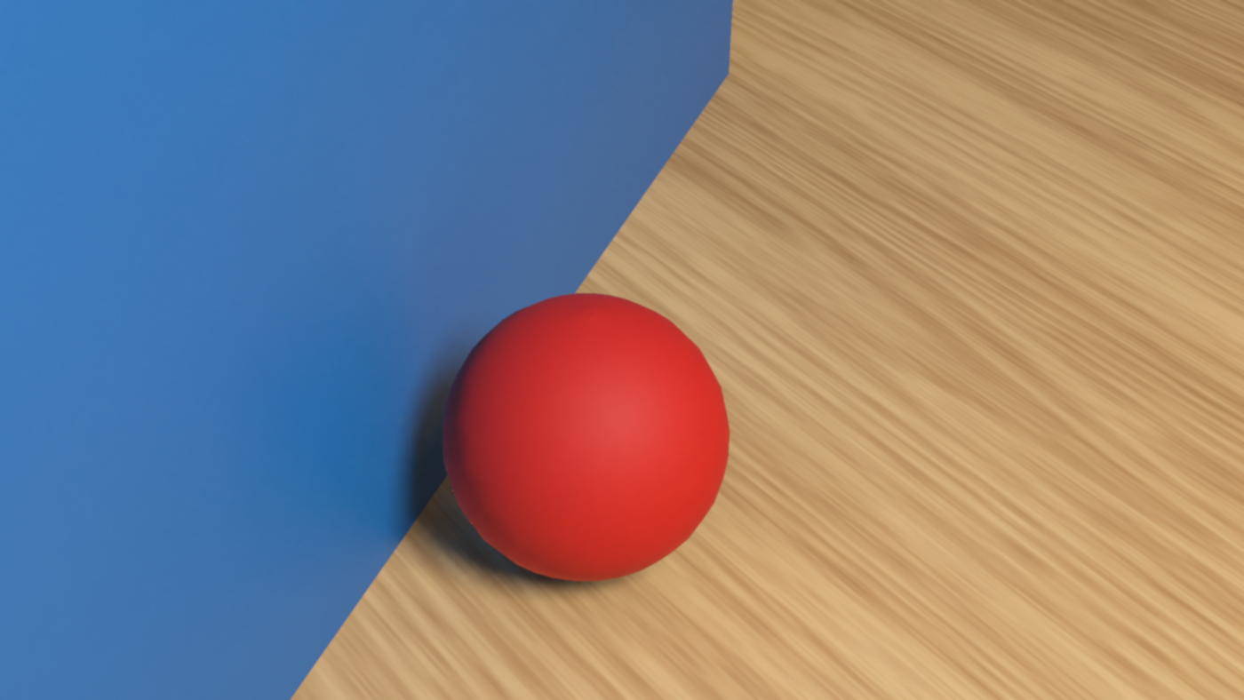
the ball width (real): 48 millimetres
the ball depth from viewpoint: 340 millimetres
